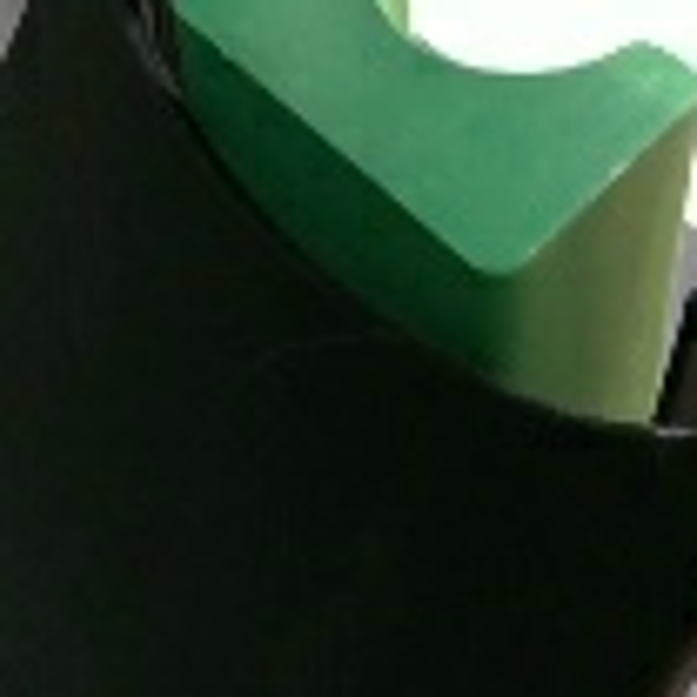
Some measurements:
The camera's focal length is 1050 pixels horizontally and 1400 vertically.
Operator: Estimate the distance from the camera to the spot at pixel column 224, row 90.
Options: 72mm | 141mm
Robot: 141mm
Operator: What's the camera depth reading for the spot at pixel column 251, row 56?
Options: 615mm | 232mm | 142mm | 378mm
Robot: 142mm
Operator: Depth reading at the spot at pixel column 613, row 566?
Options: 307mm | 172mm | 96mm
Robot: 96mm
